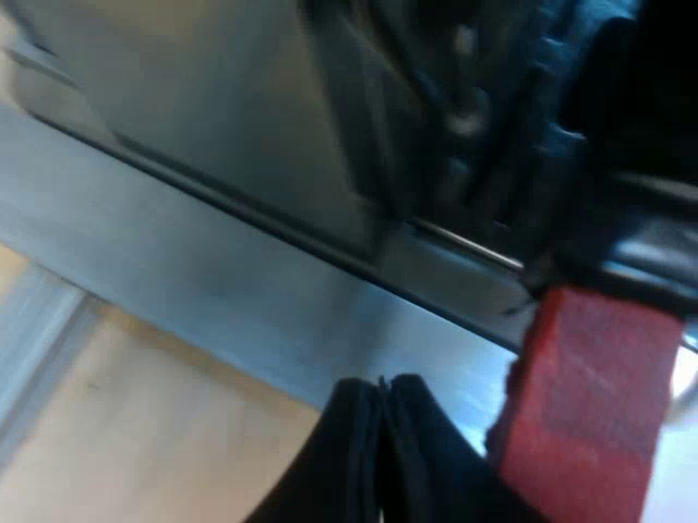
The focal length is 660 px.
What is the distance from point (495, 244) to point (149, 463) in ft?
0.558

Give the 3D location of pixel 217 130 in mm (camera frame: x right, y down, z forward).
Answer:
(-44, -47, 210)

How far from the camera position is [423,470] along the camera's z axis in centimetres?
8.3

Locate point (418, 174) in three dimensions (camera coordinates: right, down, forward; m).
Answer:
(0.022, -0.038, 0.240)

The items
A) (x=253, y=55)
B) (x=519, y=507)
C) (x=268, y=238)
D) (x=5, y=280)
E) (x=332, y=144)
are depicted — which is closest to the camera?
(x=519, y=507)

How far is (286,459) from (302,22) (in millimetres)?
195

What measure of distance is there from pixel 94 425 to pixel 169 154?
122mm

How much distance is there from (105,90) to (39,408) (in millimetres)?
143

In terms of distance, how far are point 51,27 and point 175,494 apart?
183mm

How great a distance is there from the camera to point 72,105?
0.270 m

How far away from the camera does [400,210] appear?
0.790 ft

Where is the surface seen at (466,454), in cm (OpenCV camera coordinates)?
(1.4, 2.3, 8.7)

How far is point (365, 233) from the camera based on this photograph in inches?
9.11

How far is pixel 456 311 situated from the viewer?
0.238 metres

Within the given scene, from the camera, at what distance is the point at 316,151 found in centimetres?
18.6

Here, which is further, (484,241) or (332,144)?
(484,241)

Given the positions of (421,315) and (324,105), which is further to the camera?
(421,315)

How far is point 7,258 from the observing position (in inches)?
11.16

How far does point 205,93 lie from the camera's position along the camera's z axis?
0.188m

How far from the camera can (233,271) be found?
24.8 centimetres

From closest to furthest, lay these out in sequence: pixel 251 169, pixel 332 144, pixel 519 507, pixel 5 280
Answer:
pixel 519 507, pixel 332 144, pixel 251 169, pixel 5 280
